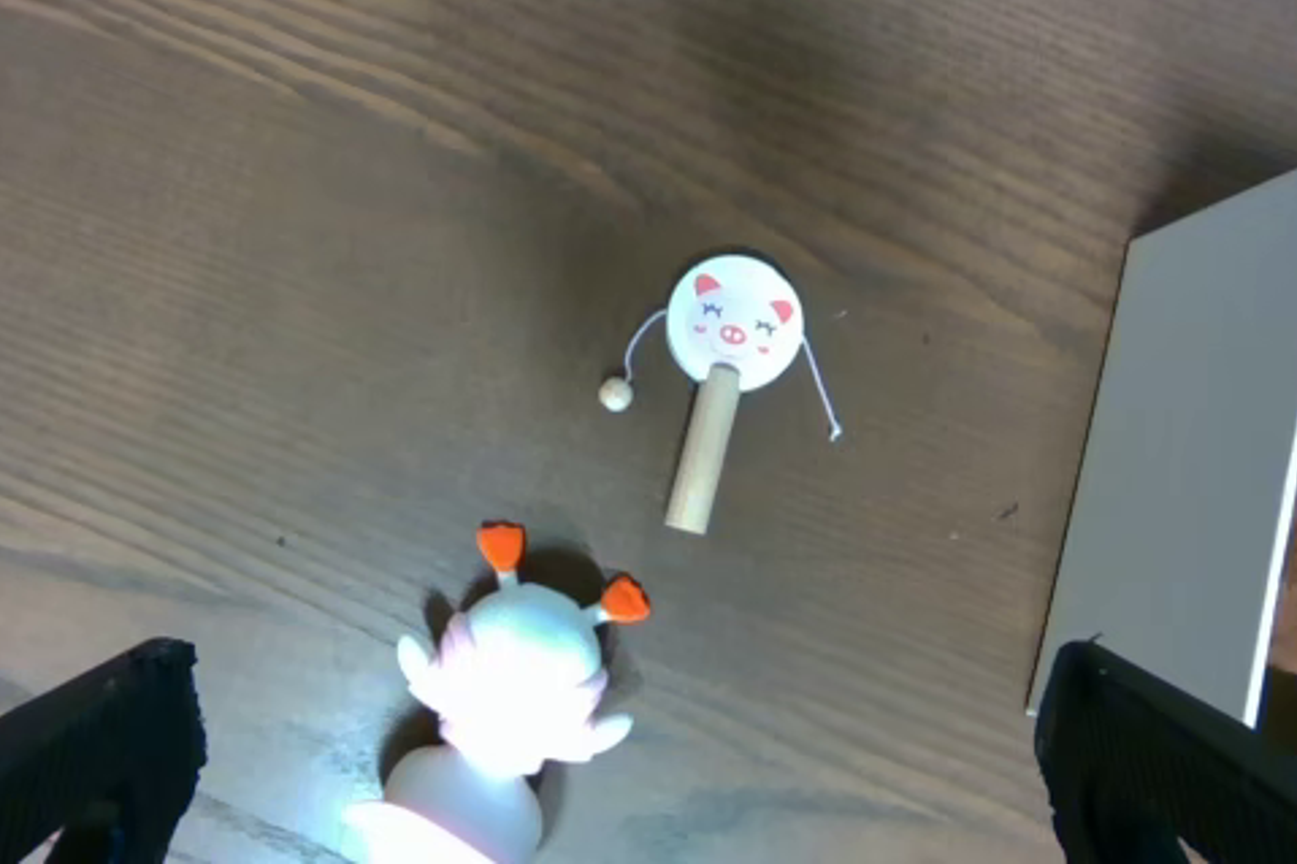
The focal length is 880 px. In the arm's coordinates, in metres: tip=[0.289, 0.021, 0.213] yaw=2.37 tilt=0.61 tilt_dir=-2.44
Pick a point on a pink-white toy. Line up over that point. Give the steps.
Pink-white toy: pixel (513, 675)
Going straight down, the gripper lands at: (559, 567)
Offset right in the image ≈ -0.015 m
Offset up in the image ≈ -0.031 m
Image right, in the arm's axes = (cos(yaw), sin(yaw)) = (cos(2.37), sin(2.37)) = (-0.717, 0.697)
Image up, in the arm's axes = (-sin(yaw), cos(yaw)) = (-0.697, -0.717)
Move = offset right × image right + offset up × image up = -0.015 × (-0.717, 0.697) + (-0.031) × (-0.697, -0.717) = (0.032, 0.012) m
New position = tip + move = (0.289, 0.021) + (0.032, 0.012) = (0.321, 0.033) m
Distance to move = √(0.032² + 0.012²) = 0.034 m
Already lined up (within 0.02 m)? 0.034 ≥ 0.02, so no
